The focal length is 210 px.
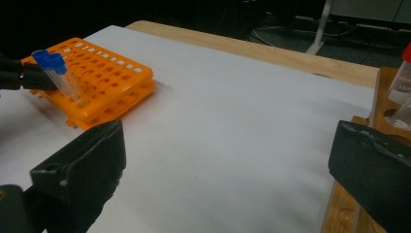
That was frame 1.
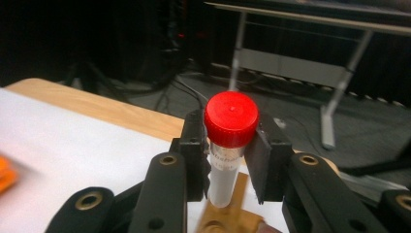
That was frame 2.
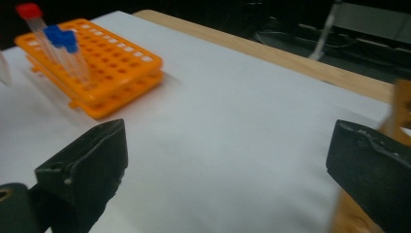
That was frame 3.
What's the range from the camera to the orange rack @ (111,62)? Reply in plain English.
Looks like 11.9 in.
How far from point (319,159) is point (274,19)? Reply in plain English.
I'd say 80.5 in.
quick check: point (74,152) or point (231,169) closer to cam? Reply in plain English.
Point (74,152) is the nearer one.
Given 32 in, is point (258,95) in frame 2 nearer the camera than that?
Nope.
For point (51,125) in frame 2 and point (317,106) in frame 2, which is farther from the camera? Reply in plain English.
That's point (317,106) in frame 2.
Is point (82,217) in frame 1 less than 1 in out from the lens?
Nope.
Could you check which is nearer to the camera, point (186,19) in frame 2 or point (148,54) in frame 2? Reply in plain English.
Pretty sure it's point (148,54) in frame 2.
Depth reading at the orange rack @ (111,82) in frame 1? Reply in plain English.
It's about 11.9 in away.
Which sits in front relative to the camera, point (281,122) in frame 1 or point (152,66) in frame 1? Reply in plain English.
Point (281,122) in frame 1 is the nearer one.
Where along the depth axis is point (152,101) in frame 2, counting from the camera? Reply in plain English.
Roughly 64.8 in.
